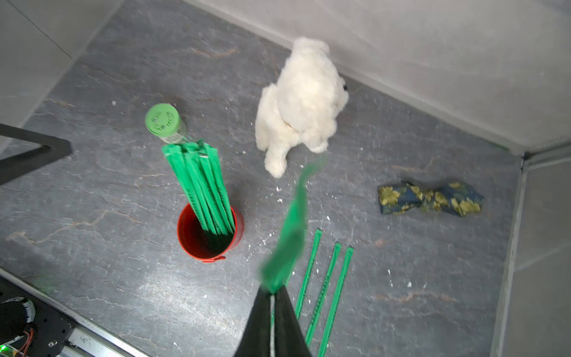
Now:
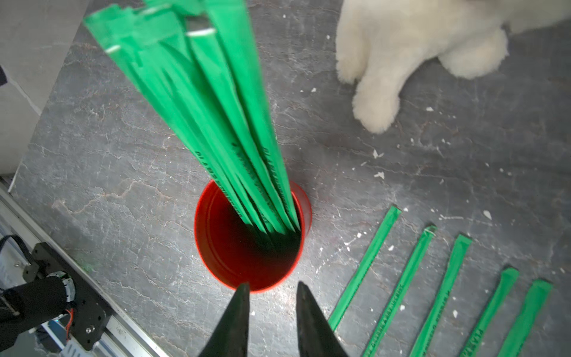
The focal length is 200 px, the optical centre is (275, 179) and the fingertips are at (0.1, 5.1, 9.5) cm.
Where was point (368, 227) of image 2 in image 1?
[274, 230]
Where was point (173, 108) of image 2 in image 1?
[184, 174]
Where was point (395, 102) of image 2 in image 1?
[283, 163]
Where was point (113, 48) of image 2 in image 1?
[167, 154]
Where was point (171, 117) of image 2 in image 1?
[182, 176]
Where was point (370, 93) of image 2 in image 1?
[271, 158]
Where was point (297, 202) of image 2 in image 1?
[235, 217]
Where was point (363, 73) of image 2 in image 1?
[268, 148]
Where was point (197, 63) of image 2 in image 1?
[201, 164]
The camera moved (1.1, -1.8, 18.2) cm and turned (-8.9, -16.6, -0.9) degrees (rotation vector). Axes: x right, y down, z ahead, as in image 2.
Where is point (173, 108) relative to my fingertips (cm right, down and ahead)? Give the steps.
Match in image 1: (184, 174)
Lens distortion: small
With the camera's turn undone = (184, 174) rotated by (8.9, 16.6, 0.9) degrees = (247, 143)
Shift in x = 247 - 173 = 74 px
Pixels from centre = 247 - 275 = -28 px
Depth = (focal length · move right - pixels from centre · move ahead) / shift = (200 · 1.1 - (-28) · 18.2) / 74 = (220 - (-509.6)) / 74 = 729.6 / 74 = 9.9 cm
Right of the camera ≈ -5.0 cm
Down from the camera ≈ -3.3 cm
From the fingertips = (right, down, depth) - fingertips = (-5.0, -3.3, 9.9) - (0.1, 5.1, 9.5) = (-5.1, -8.4, 0.4) cm
Would the fingertips close on that exact spot? no
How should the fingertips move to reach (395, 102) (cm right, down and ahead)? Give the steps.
Match in image 1: (283, 163)
Lens distortion: small
With the camera's turn undone = (283, 163) rotated by (8.9, 16.6, 0.9) degrees = (345, 130)
Shift in x = 345 - 395 = -50 px
Pixels from centre = 345 - 275 = 70 px
Depth = (focal length · move right - pixels from centre · move ahead) / shift = (200 · 1.1 - 70 · 18.2) / (-50) = (220 - 1274) / (-50) = -1054 / (-50) = 21.1 cm
Right of the camera ≈ 12.7 cm
Down from the camera ≈ -7.5 cm
From the fingertips = (right, down, depth) - fingertips = (12.7, -7.5, 21.1) - (0.1, 5.1, 9.5) = (12.6, -12.6, 11.6) cm
Would the fingertips close on that exact spot? no
